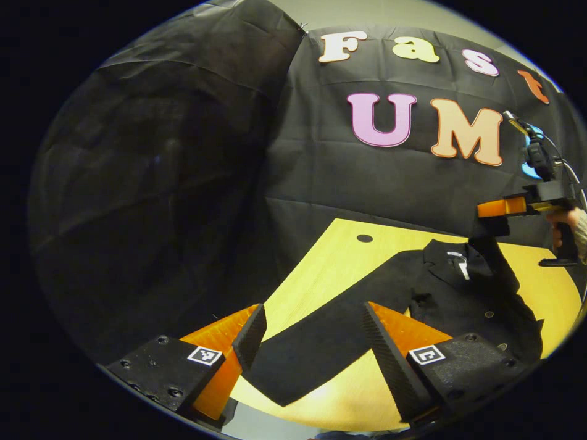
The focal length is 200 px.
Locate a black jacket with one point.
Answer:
(479,309)

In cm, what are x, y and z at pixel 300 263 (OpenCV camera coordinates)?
(1.5, 12.2, 46.7)

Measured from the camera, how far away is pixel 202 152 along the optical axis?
1.613 ft

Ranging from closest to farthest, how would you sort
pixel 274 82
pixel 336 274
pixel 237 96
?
pixel 336 274
pixel 237 96
pixel 274 82

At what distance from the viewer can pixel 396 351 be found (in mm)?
63

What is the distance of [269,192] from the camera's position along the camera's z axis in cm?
92.7

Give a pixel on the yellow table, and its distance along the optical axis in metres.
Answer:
[325, 269], 0.441 metres

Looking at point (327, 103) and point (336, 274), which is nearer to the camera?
point (336, 274)

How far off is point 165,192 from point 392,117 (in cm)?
83.9

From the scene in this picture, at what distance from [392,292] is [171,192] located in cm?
58.0

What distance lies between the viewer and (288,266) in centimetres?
104.9

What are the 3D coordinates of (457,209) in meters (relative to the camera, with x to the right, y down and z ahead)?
(0.656, -0.051, 0.581)

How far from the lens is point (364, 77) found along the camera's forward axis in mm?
587

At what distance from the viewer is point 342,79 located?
63.3 centimetres

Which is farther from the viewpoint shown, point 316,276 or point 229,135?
point 229,135

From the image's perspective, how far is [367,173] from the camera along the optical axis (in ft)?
2.430

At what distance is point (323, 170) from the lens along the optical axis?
81.9cm

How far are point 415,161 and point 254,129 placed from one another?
0.654 meters

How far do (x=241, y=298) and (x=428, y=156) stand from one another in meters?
1.058
